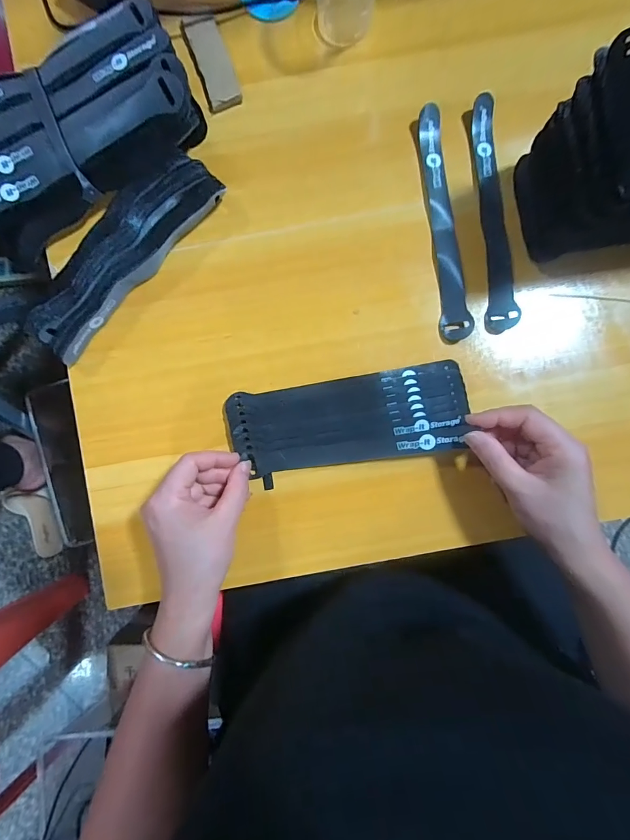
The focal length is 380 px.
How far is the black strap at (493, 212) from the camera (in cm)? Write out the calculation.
Opposite edges: (486, 92), (504, 332)
Real span ~ 21.0 cm
Span in pixels = sqrt((504 - 486)**2 + (332 - 92)**2) = 241 px
Depth = focal length * real span / span in pixels = 380 * 21.0 / 241 = 33.1 cm
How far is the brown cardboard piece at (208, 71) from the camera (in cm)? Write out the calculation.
Opposite edges: (194, 18), (228, 109)
Real span ~ 8.9 cm
Span in pixels = sqrt((228 - 194)**2 + (109 - 18)**2) = 97 px
Depth = focal length * real span / span in pixels = 380 * 8.9 / 97 = 34.9 cm
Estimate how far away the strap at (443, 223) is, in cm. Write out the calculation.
Opposite edges: (429, 102), (458, 342)
Real span ~ 20.9 cm
Span in pixels = sqrt((458 - 429)**2 + (342 - 102)**2) = 242 px
Depth = focal length * real span / span in pixels = 380 * 20.9 / 242 = 32.8 cm
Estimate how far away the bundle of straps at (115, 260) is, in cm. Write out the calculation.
Opposite edges: (200, 162), (40, 341)
Real span ~ 20.6 cm
Span in pixels = sqrt((200 - 40)**2 + (341 - 162)**2) = 240 px
Depth = focal length * real span / span in pixels = 380 * 20.6 / 240 = 32.6 cm
